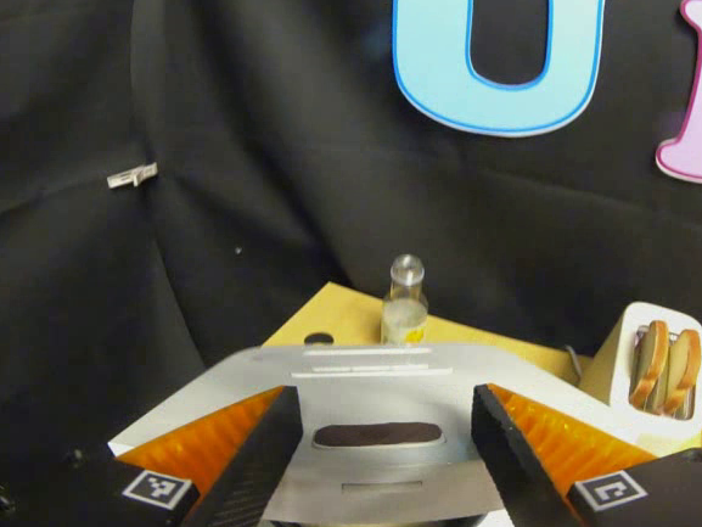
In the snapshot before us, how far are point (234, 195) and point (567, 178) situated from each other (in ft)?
1.829

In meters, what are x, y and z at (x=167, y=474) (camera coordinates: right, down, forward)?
(-0.055, 0.072, 0.090)

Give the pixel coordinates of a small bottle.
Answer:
[403,302]

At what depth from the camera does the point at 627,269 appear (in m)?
0.454

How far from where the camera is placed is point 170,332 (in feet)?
2.753

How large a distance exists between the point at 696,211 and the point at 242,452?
56.7 centimetres

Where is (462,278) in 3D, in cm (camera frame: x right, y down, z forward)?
(17.2, 2.8, 58.2)

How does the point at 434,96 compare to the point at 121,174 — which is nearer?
the point at 434,96

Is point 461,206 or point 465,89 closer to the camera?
point 465,89

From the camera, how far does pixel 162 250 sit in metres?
0.768

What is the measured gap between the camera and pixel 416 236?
57.5 centimetres

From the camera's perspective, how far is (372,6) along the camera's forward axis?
1.399 ft

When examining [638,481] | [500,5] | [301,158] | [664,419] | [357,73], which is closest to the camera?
[638,481]

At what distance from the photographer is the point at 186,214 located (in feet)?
2.416

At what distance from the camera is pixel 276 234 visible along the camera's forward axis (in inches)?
27.64

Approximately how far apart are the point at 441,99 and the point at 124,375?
2.923 feet

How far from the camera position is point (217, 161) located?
25.98 inches
